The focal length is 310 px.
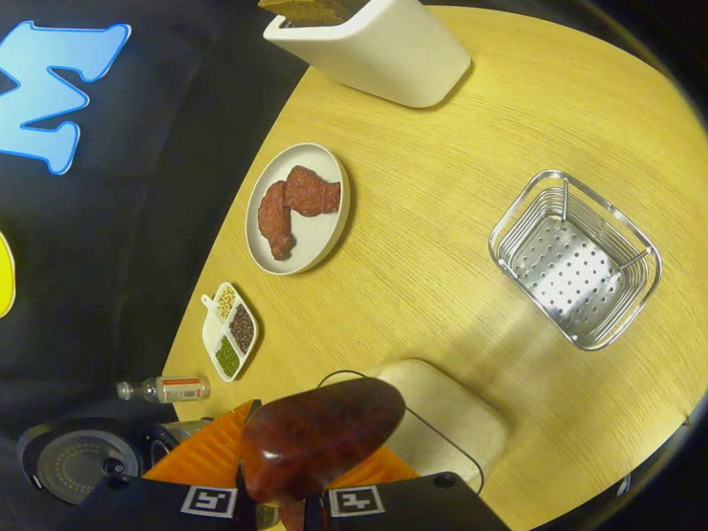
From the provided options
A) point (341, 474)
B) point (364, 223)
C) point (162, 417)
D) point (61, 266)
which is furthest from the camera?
point (162, 417)

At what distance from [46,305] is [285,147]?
65.1 centimetres

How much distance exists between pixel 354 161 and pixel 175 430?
482mm

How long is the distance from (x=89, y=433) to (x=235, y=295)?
0.369 m

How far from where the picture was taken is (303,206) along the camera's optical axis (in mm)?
391

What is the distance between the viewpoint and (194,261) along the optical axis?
0.630 m

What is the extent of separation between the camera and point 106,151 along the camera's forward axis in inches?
15.35

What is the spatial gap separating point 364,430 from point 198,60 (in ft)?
2.168

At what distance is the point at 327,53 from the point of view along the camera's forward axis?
9.13 inches

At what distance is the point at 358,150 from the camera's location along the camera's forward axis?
0.365m

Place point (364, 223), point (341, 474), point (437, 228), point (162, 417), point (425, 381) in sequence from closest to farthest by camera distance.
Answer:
1. point (341, 474)
2. point (425, 381)
3. point (437, 228)
4. point (364, 223)
5. point (162, 417)

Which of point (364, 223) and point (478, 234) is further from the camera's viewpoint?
point (364, 223)

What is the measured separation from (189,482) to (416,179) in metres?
0.330

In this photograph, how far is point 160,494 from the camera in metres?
0.046

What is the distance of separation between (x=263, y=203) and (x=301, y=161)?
9.6cm

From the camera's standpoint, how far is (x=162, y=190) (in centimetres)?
50.7

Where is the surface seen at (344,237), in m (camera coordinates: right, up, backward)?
(-0.011, 0.038, -0.368)

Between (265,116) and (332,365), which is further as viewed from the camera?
(265,116)

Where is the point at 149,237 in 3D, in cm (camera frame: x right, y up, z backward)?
(-41.9, 7.3, -53.4)

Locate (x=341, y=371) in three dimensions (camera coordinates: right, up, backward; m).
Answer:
(-0.010, -0.140, -0.342)

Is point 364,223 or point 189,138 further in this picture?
point 189,138

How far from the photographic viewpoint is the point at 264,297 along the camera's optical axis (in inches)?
17.68

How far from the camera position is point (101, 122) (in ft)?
1.162
